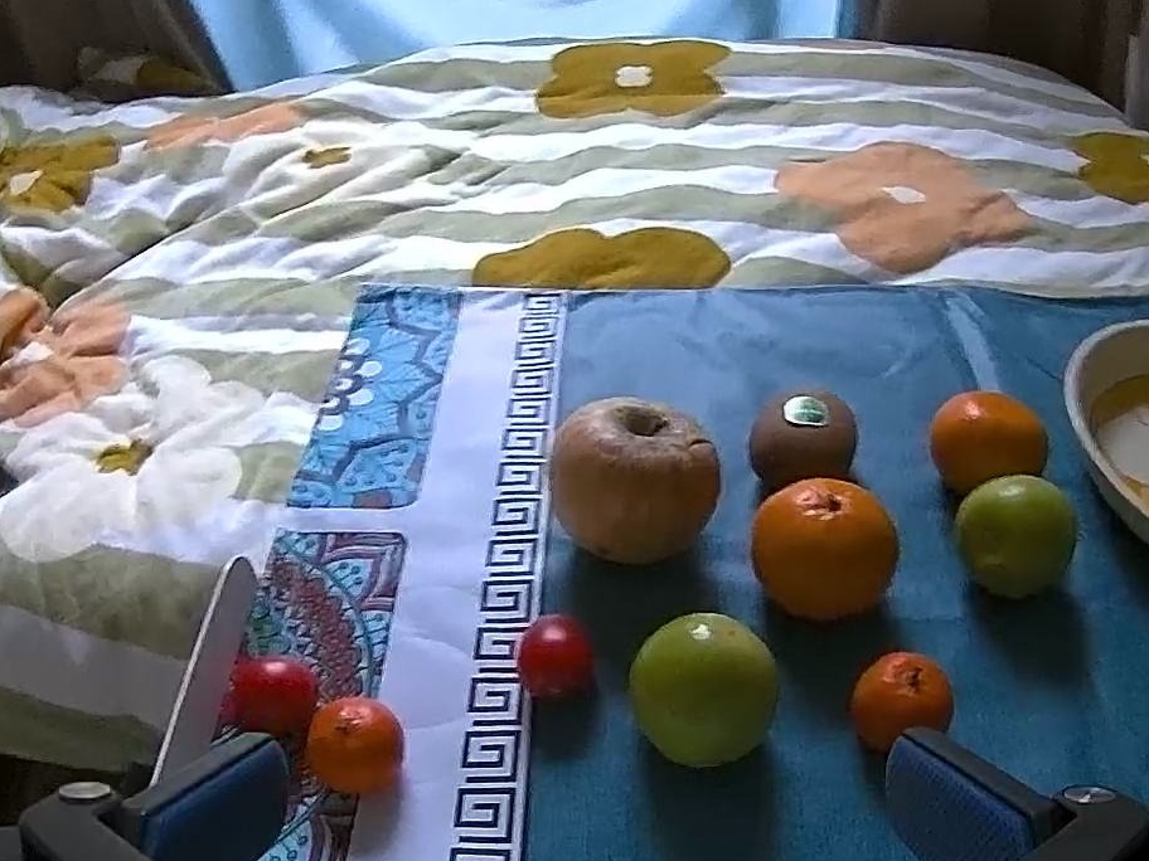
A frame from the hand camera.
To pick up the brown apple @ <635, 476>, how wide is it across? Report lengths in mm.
About 71 mm across.
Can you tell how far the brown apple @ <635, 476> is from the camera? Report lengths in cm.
That's 38.1 cm.
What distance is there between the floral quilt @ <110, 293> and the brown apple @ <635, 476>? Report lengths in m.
roughly 0.909 m
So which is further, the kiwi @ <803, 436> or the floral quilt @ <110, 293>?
I think the floral quilt.
